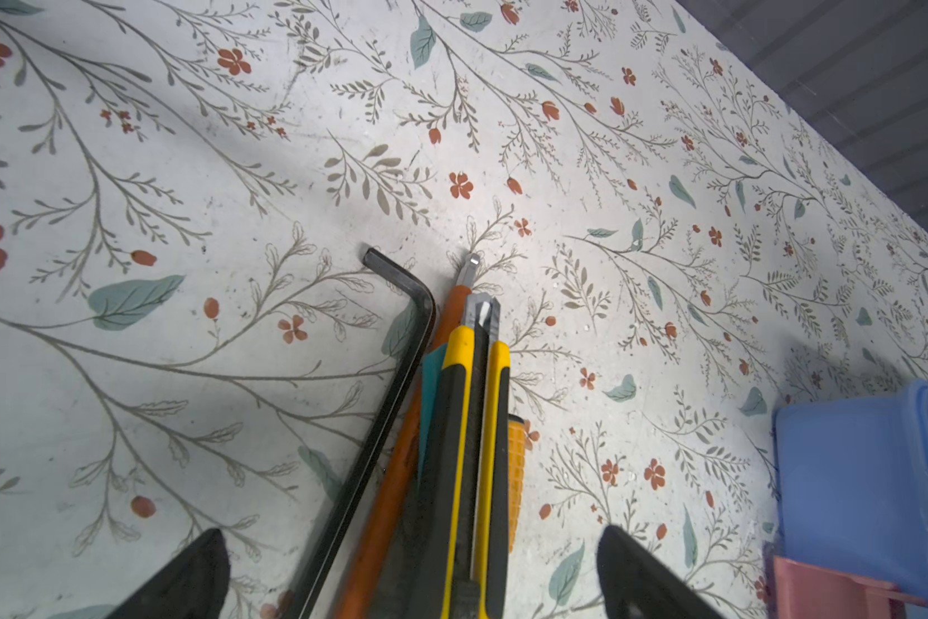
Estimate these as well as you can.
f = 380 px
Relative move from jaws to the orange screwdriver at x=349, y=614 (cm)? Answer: 2 cm to the left, 7 cm down, 2 cm forward.
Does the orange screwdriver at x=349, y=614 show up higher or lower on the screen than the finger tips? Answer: Lower.
